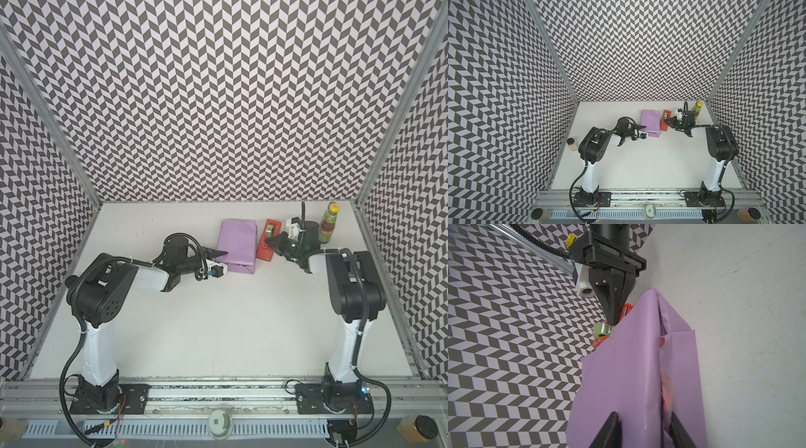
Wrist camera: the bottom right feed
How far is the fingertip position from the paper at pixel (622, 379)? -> 3.0 cm
